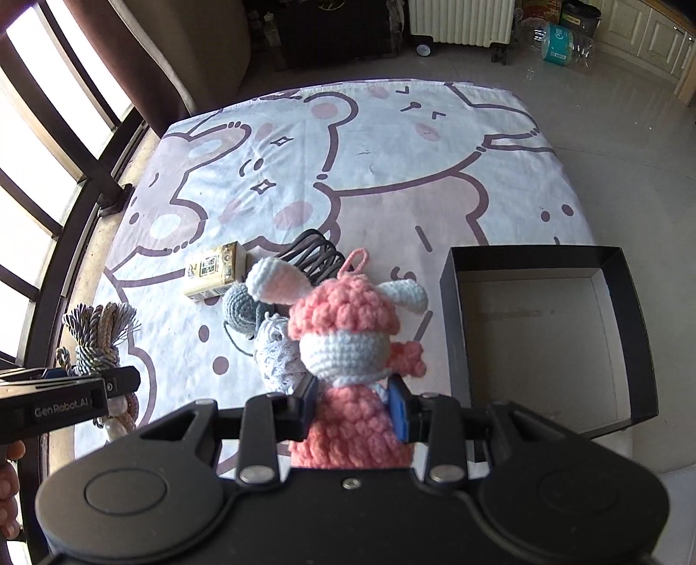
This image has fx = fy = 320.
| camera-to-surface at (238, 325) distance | 29.3 centimetres. |
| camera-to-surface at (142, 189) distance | 47.6 centimetres. |
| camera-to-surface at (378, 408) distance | 12.3 centimetres. |
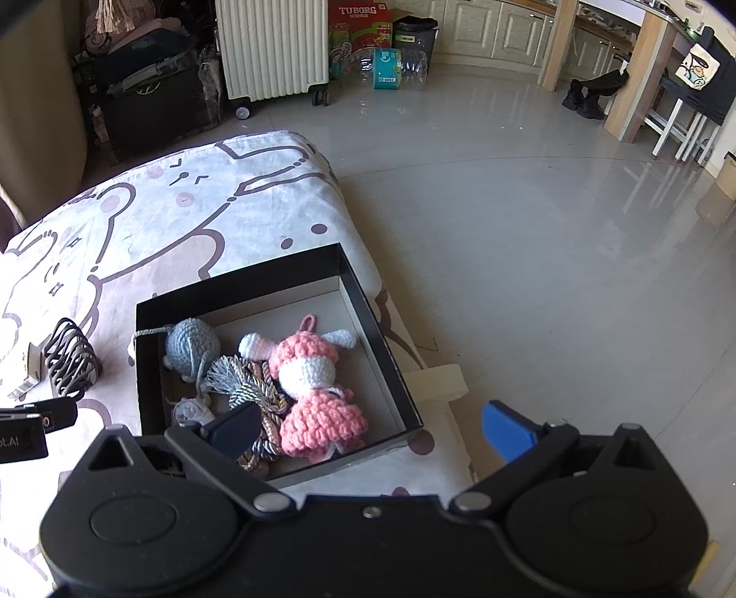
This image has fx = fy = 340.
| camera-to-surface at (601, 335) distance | 55.6 centimetres. |
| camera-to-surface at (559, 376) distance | 50.5 centimetres. |
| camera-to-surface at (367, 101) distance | 103.9 centimetres. |
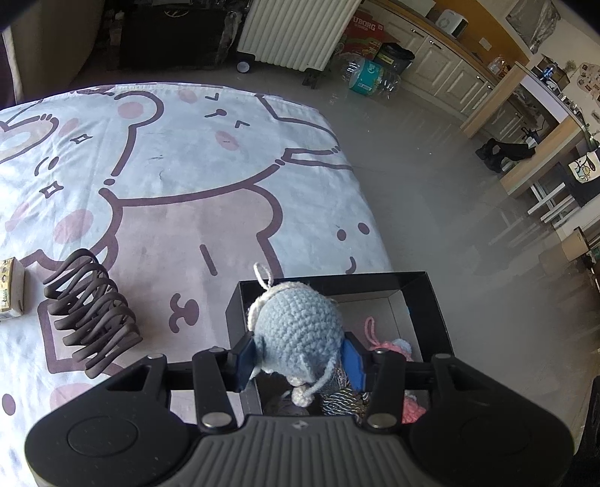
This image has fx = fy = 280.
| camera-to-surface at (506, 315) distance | 74.1 centimetres. |
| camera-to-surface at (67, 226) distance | 22.0 centimetres. |
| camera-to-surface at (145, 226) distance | 25.7 centimetres. |
